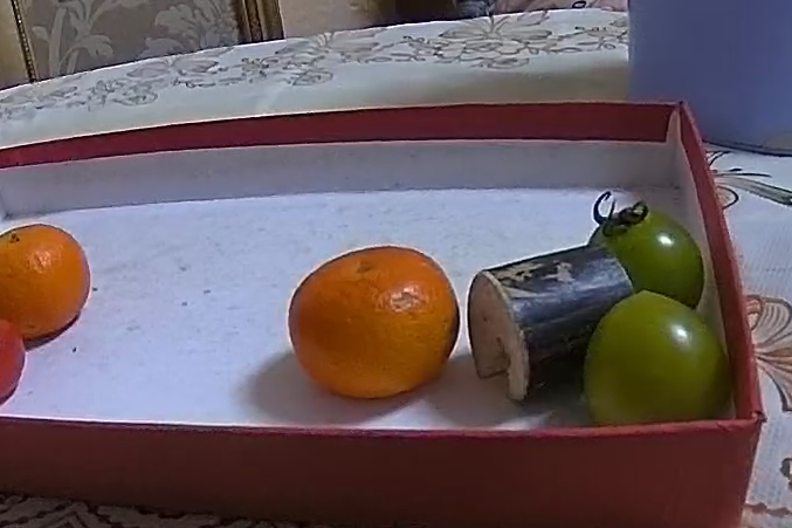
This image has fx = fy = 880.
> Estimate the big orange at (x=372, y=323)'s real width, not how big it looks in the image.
4.3 centimetres
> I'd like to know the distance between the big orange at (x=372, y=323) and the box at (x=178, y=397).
6.8 centimetres
